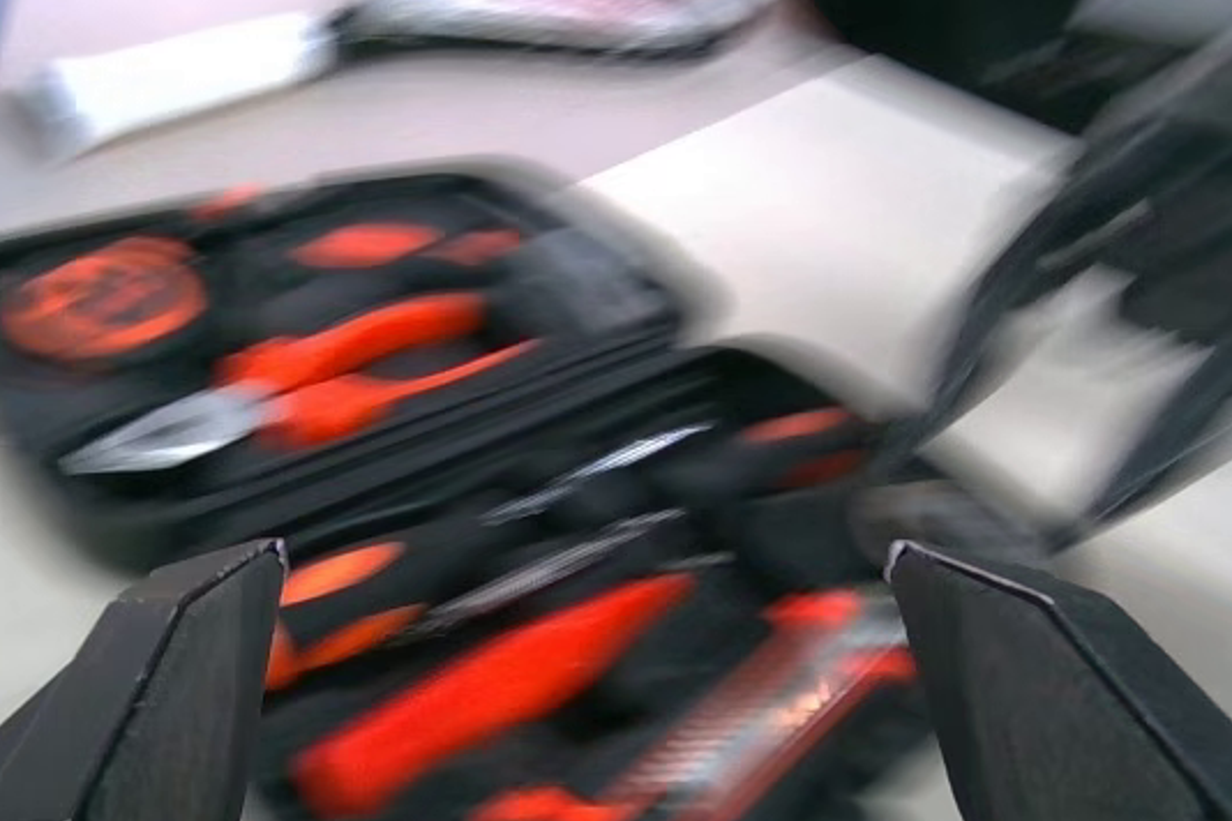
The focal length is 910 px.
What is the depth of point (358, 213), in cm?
30.7
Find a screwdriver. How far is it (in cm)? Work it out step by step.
Location: (522, 674)
Edge pixels: (476, 651), (517, 723)
Size in pixels = sqrt((517 - 476)**2 + (723 - 651)**2) = 83 px
Actual size ~ 1.9 cm
Depth = focal length * actual size / size in pixels = 910 * 1.9 / 83 = 20.8 cm
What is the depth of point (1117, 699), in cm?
6.7
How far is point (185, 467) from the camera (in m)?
0.218
